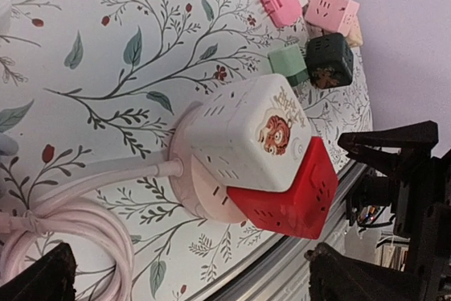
Would a robot be mistaken if it reported that the white tiger cube at (248,134) appears right of the dark cube at (329,59) in the camera image?
A. no
B. yes
=> B. yes
Is the left half of the image free of the dark cube at (329,59)?
A. no
B. yes
=> B. yes
Subtracting the camera distance of the white tiger cube at (248,134) from that of the dark cube at (329,59), is the result negative or positive?
A. positive
B. negative
=> A. positive
